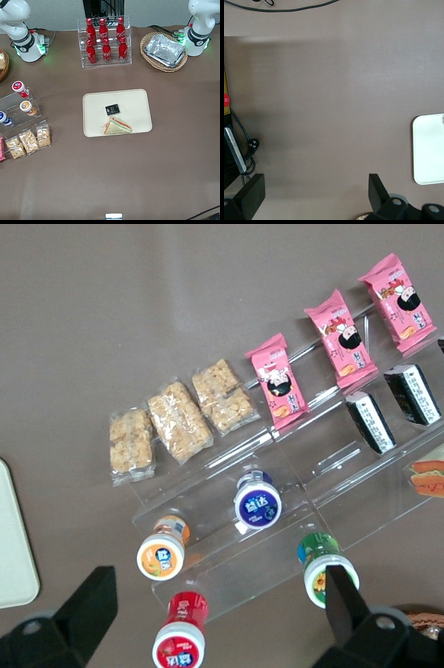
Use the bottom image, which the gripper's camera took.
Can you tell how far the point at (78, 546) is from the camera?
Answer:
The depth is 61.8 cm.
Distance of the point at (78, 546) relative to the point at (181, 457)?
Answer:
25.3 cm or so.
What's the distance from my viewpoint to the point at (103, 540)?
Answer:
Maybe 61.3 cm.
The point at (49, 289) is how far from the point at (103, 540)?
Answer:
My estimate is 40.5 cm.
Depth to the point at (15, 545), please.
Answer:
I'd say 62.2 cm.
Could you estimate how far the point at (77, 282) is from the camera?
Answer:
Roughly 54.9 cm from the viewpoint.
